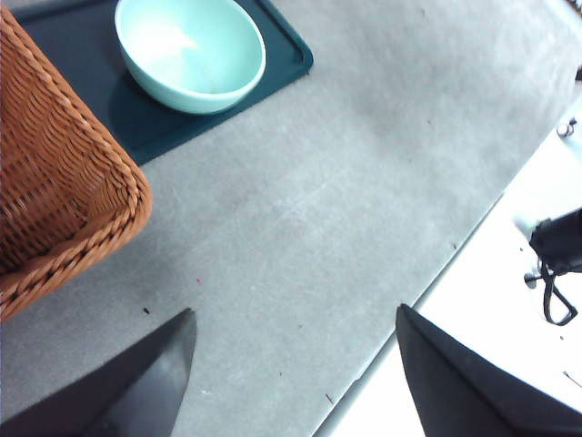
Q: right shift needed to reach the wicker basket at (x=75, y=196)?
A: no
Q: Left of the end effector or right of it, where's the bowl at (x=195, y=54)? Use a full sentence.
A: The bowl lies to the gripper's left.
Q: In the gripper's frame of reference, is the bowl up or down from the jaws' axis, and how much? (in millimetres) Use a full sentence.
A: The up/down offset of the bowl from the tool axis, in the gripper's frame, is 80 millimetres up.
